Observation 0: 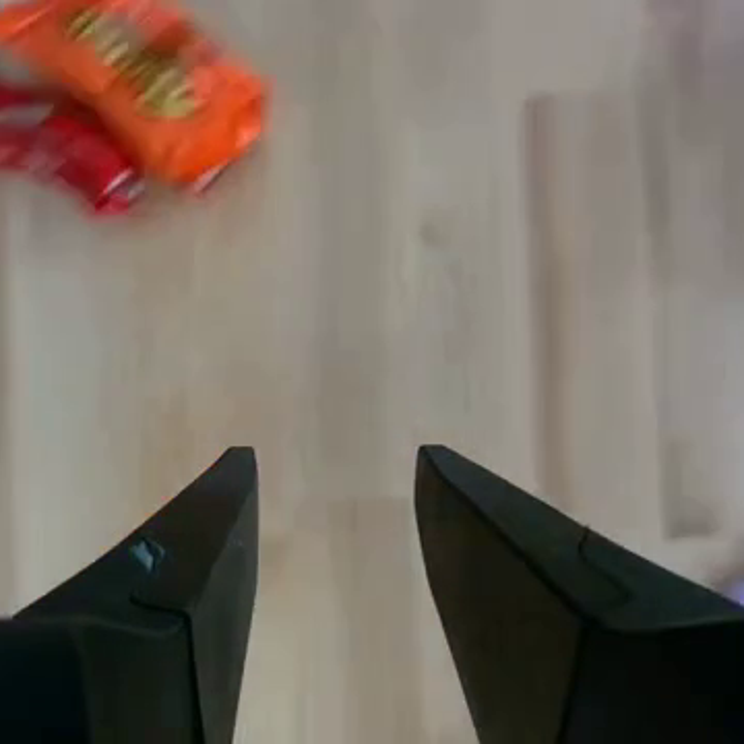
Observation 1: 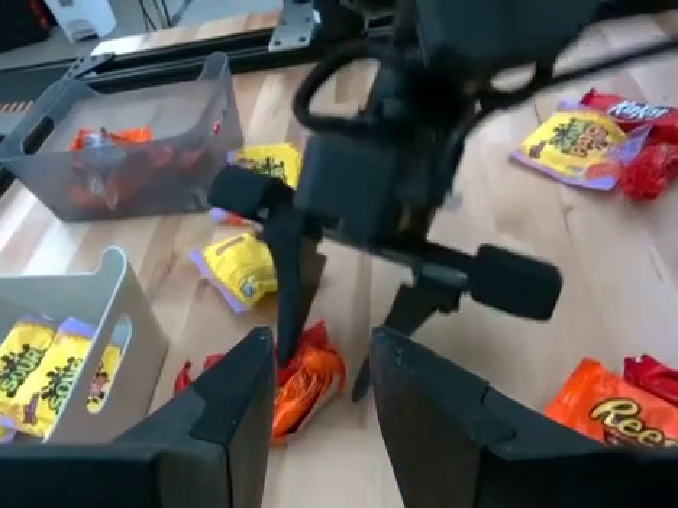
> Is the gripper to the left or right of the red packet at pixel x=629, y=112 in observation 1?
Left
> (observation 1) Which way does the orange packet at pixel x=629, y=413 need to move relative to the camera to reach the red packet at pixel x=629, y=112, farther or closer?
Farther
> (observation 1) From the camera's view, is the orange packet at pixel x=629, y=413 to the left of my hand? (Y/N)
N
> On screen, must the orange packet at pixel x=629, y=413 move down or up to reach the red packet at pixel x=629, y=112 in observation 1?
Up
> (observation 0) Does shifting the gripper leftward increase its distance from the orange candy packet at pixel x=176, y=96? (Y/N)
N
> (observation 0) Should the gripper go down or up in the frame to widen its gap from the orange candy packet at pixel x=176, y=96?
Down
